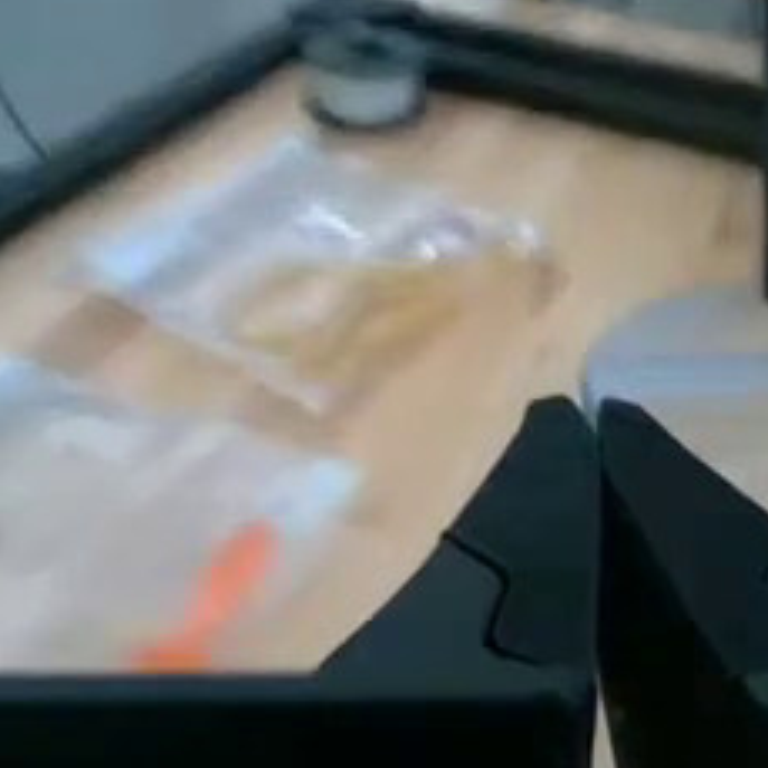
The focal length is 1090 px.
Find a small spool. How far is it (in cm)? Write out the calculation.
Location: (363, 92)
Edge pixels: (306, 75), (424, 75)
Size in the image = 424 - 306 = 118 px
Physical size ≈ 6.3 cm
Depth = focal length * physical size / size in the image = 1090 * 6.3 / 118 = 58.2 cm
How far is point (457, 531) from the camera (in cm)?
7.5
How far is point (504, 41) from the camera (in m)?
0.659
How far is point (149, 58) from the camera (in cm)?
257.8
